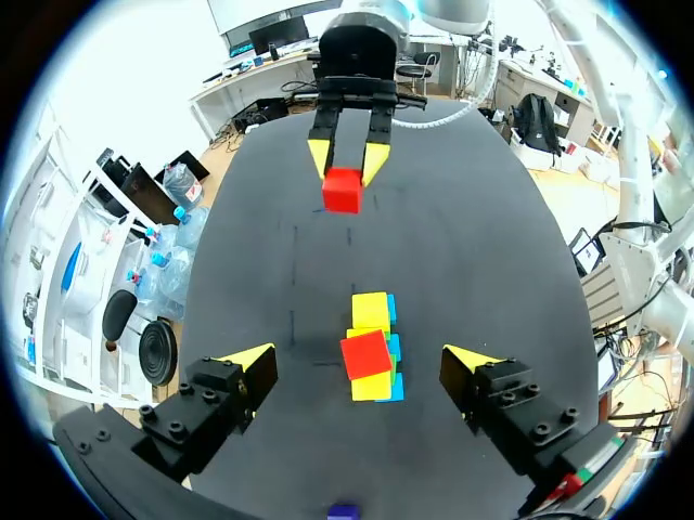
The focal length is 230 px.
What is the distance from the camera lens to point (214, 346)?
0.278m

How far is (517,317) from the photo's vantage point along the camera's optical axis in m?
0.247

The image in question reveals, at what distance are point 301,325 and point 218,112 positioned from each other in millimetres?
3244

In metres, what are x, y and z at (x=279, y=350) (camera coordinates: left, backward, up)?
(0.102, -0.270, -0.111)

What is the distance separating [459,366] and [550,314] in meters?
0.287

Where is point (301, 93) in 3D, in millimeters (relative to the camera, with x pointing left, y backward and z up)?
(58, -184, 179)

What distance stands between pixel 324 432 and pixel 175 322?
1417mm

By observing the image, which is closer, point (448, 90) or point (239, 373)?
point (239, 373)

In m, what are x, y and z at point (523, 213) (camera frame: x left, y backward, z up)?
(-0.290, -0.316, 0.089)

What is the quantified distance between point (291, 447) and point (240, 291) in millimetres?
236

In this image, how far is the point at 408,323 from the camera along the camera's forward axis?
268 millimetres

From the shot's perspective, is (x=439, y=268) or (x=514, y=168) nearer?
(x=439, y=268)

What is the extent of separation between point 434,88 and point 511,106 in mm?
1297

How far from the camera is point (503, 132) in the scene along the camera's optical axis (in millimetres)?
1407

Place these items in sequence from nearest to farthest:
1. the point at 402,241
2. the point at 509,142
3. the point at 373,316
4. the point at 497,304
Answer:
the point at 373,316 < the point at 497,304 < the point at 402,241 < the point at 509,142

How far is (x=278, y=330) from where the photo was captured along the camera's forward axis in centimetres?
28.2

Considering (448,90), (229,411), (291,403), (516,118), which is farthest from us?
(448,90)

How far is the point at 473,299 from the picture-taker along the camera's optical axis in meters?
0.269

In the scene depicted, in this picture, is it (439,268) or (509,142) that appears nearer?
(439,268)

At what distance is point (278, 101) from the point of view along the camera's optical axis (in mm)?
1941

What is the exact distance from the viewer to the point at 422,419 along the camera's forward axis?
0.213 m

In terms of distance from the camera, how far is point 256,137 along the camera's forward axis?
1.721ft

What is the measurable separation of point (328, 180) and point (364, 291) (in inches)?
6.12
